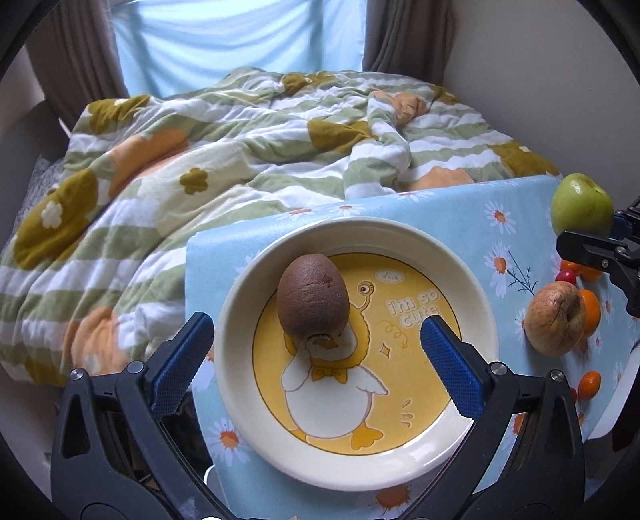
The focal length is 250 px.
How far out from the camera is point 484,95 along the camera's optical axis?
0.81 m

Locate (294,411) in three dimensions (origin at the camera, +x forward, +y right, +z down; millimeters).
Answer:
(140, -17, 114)

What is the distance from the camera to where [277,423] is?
13.1cm

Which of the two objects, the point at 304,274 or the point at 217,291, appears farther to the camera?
the point at 217,291

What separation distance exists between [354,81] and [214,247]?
93.6 cm

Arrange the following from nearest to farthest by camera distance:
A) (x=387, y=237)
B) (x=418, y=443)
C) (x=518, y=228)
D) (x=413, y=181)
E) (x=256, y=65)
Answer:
(x=418, y=443) → (x=387, y=237) → (x=518, y=228) → (x=413, y=181) → (x=256, y=65)

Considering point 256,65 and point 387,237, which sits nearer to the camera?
point 387,237

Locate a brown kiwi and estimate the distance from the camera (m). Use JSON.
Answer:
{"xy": [313, 298], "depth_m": 0.150}

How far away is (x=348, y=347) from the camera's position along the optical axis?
0.17 m

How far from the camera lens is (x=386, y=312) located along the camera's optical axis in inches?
7.14

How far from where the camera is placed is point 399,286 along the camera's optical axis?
19.3 centimetres

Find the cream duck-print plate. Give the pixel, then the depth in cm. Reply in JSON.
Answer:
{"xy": [361, 232], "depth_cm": 19.8}

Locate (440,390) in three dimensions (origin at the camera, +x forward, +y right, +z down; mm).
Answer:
(144, 91, 109)

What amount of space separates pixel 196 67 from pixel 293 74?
54.7 centimetres

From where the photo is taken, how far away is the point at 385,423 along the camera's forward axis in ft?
0.44

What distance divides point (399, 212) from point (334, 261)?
9.5 centimetres

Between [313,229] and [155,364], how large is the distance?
0.14 m

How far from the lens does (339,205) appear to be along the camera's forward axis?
0.27 metres

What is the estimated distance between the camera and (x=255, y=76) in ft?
2.70
